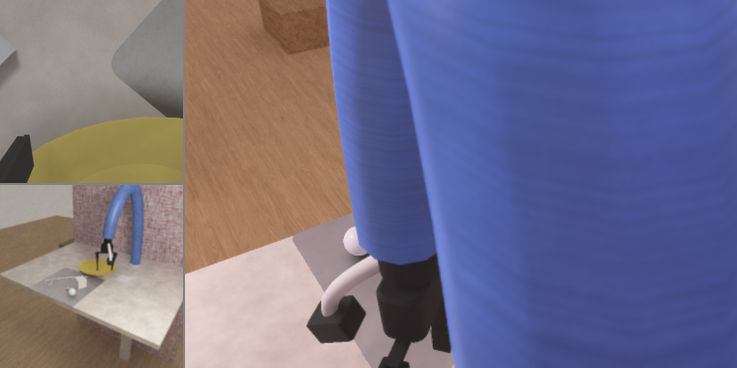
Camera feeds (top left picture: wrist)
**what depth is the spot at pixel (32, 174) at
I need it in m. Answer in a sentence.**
Measured from the camera, the spot at pixel (32, 174) is 0.150 metres away.

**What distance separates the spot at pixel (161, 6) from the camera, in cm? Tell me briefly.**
The spot at pixel (161, 6) sits 11.8 centimetres from the camera.

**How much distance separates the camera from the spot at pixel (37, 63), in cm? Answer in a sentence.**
Seen from the camera, the spot at pixel (37, 63) lies at a depth of 13.3 centimetres.

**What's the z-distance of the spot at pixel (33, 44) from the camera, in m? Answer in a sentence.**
The spot at pixel (33, 44) is at a depth of 0.127 metres.

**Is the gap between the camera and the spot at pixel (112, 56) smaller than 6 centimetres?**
no

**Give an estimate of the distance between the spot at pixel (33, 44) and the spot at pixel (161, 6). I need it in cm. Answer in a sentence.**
The spot at pixel (33, 44) and the spot at pixel (161, 6) sit about 7.7 centimetres from each other.

